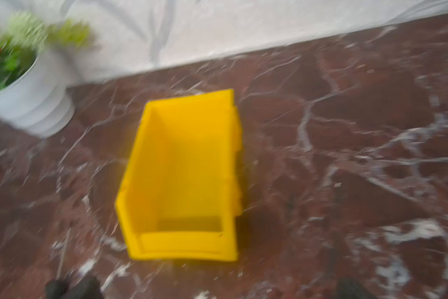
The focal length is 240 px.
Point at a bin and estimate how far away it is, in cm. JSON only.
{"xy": [185, 165], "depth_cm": 34.6}
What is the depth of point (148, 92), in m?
0.468
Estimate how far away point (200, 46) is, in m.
0.504
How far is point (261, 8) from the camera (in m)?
0.440
